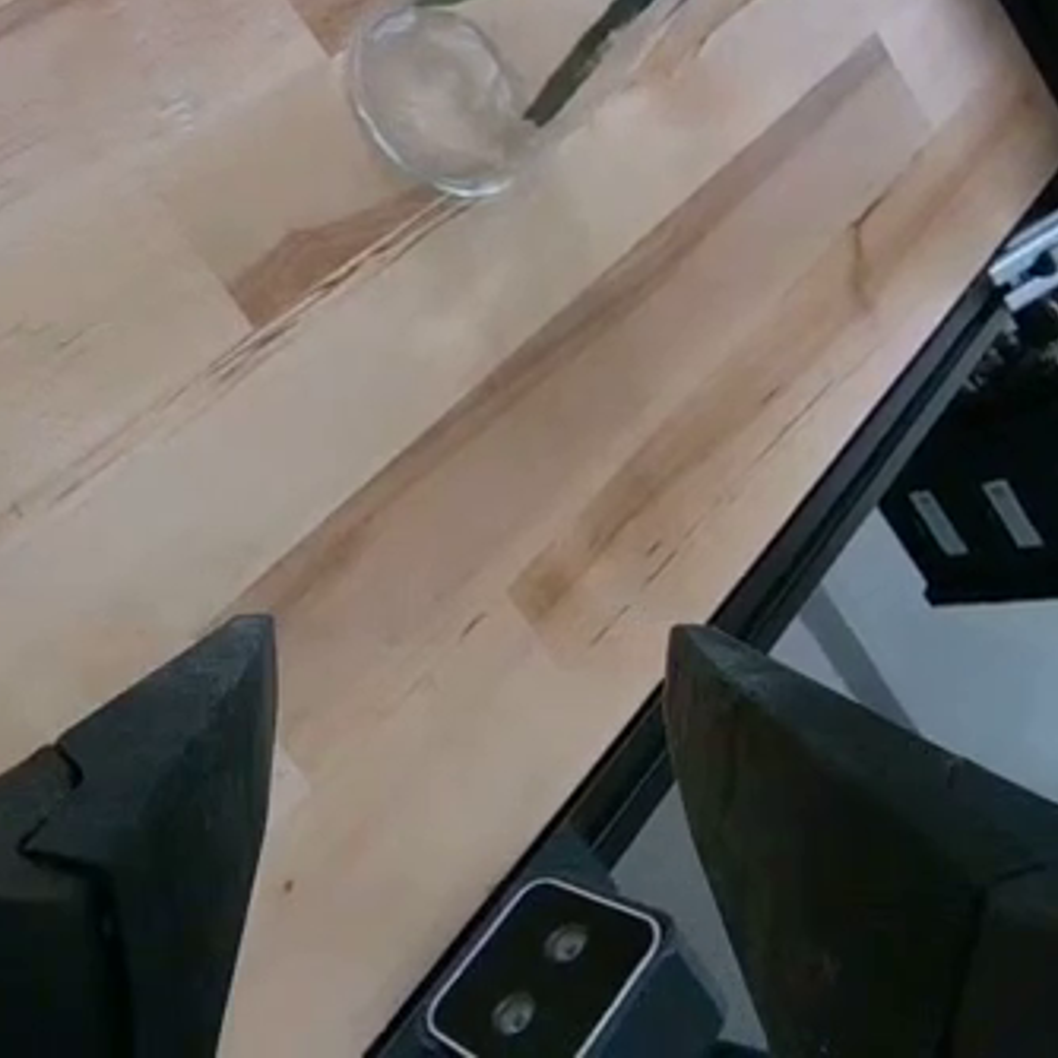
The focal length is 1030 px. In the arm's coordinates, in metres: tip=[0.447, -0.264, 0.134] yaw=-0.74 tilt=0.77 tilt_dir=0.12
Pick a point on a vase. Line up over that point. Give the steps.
Vase: pixel (524, 17)
Going straight down, the gripper lands at: (132, 695)
Offset right in the picture: about 0.075 m
Offset up in the picture: about 0.161 m
Picture right, in the arm's axes = (cos(yaw), sin(yaw)) = (cos(-0.74), sin(-0.74)) = (0.738, -0.674)
Picture up, in the arm's axes = (-sin(yaw), cos(yaw)) = (0.674, 0.738)
Move = offset right * picture right + offset up * picture up = 0.075 * (0.738, -0.674) + 0.161 * (0.674, 0.738) = (0.164, 0.068) m
Target = tip + move = (0.447, -0.264) + (0.164, 0.068) = (0.611, -0.196) m
Length of the move = sqrt(0.164^2 + 0.068^2) = 0.178 m
Lined up before the move (within 0.02 m)? 0.178 >= 0.02, so no
